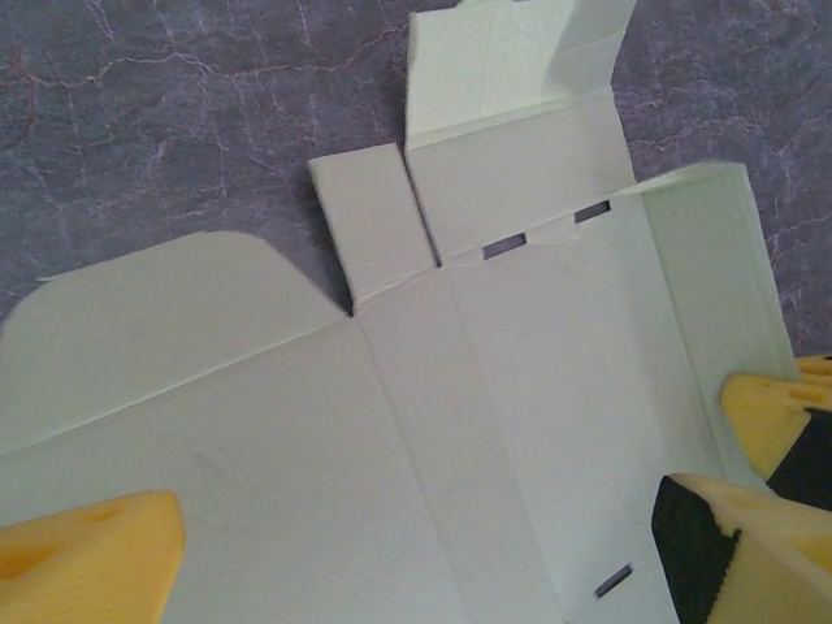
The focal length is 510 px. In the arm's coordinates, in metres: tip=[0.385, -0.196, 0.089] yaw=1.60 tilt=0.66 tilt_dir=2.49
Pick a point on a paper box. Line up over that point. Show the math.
Paper box: at (449, 454)
Where the gripper would land: (314, 435)
Error right in the picture: about 0.048 m
Error up in the picture: about -0.010 m
Picture right, in the arm's axes = (cos(yaw), sin(yaw)) = (cos(1.60), sin(1.60)) = (-0.029, 1.000)
Picture up, in the arm's axes = (-sin(yaw), cos(yaw)) = (-1.000, -0.029)
Move = error right * picture right + error up * picture up = 0.048 * (-0.029, 1.000) + (-0.010) * (-1.000, -0.029) = (0.009, 0.048) m
Target = tip + move = (0.385, -0.196) + (0.009, 0.048) = (0.394, -0.148) m
Distance to move = sqrt(0.009^2 + 0.048^2) = 0.049 m
Lined up already (within 0.02 m)? 0.049 >= 0.02, so no
